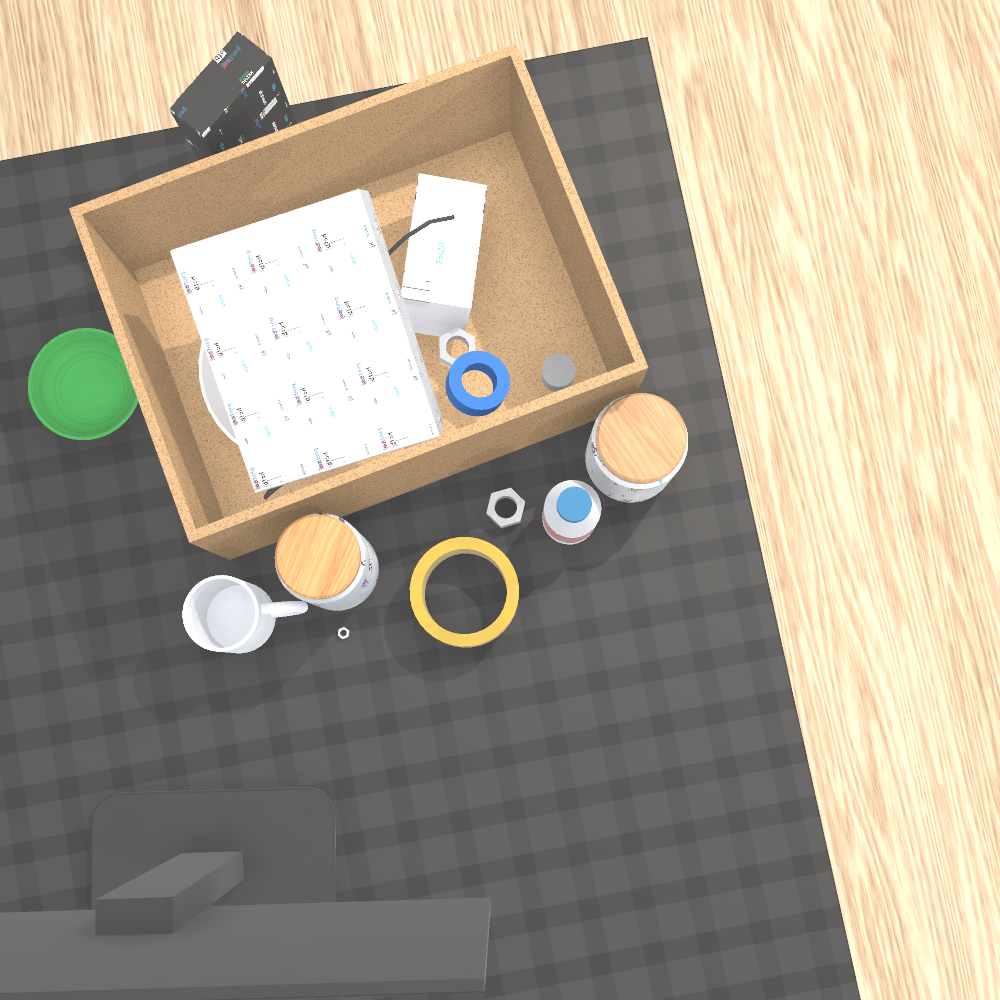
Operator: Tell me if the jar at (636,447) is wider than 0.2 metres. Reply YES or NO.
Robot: NO
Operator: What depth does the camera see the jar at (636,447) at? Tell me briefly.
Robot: 1.2 metres.
